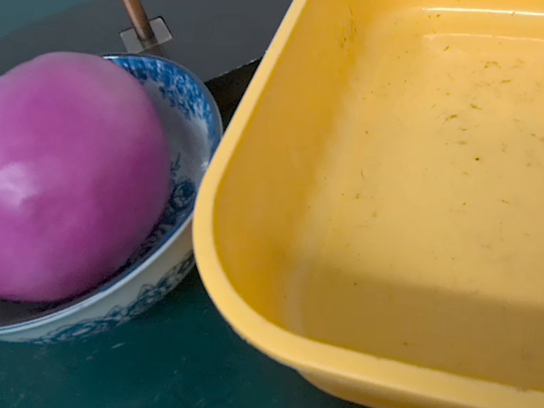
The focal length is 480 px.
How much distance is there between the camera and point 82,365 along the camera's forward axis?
20.2 centimetres

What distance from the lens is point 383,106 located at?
248 mm

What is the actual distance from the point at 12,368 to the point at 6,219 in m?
0.074

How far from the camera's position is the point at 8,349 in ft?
0.702

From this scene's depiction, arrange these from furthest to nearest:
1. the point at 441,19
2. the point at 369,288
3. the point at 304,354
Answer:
the point at 441,19 → the point at 369,288 → the point at 304,354

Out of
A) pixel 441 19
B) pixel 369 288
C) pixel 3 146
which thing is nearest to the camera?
pixel 3 146

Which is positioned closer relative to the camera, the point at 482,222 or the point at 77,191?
the point at 77,191

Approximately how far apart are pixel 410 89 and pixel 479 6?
0.071 meters

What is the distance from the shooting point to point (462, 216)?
20.0 cm

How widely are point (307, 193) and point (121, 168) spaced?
0.078 meters

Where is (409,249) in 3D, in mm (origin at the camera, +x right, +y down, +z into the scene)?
(59, 18, 197)

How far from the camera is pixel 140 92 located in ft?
0.589

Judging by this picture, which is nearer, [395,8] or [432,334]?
[432,334]

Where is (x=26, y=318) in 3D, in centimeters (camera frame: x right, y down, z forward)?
(-7.9, 3.5, 17.2)

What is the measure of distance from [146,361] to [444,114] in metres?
0.174

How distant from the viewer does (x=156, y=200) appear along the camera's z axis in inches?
7.02

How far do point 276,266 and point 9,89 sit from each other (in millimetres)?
105

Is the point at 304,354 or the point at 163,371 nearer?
the point at 304,354

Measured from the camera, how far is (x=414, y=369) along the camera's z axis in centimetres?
10.9

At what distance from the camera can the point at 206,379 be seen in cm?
18.7

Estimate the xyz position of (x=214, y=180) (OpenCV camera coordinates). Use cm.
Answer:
(-1.6, -0.7, 15.1)

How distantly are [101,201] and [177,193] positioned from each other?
0.028 metres

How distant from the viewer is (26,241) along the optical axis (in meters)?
0.166
